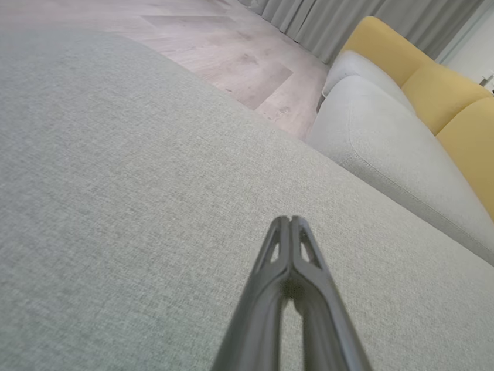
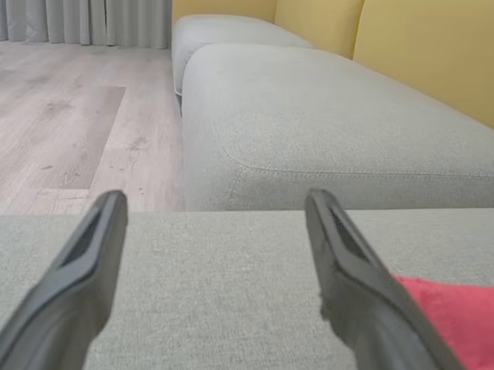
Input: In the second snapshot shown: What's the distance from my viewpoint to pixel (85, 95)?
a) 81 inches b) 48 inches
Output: a)
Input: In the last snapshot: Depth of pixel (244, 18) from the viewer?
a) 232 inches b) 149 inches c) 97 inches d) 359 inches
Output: c)
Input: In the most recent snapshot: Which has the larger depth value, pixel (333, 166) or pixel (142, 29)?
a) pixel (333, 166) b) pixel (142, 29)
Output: b)
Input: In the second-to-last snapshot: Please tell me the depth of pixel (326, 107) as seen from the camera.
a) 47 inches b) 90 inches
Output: a)
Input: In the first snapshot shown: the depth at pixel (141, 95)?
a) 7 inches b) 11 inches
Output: b)
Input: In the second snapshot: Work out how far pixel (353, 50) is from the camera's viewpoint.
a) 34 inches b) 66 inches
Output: b)
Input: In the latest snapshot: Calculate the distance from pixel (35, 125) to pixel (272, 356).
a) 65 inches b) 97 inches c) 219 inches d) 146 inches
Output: a)
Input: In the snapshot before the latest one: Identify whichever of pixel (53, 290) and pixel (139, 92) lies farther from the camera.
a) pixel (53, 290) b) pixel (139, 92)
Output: b)
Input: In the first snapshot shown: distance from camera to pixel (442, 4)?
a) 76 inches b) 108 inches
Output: b)
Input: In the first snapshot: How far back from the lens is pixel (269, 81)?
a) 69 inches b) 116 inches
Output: a)
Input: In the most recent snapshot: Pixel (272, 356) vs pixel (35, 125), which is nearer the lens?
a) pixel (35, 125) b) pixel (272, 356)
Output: b)
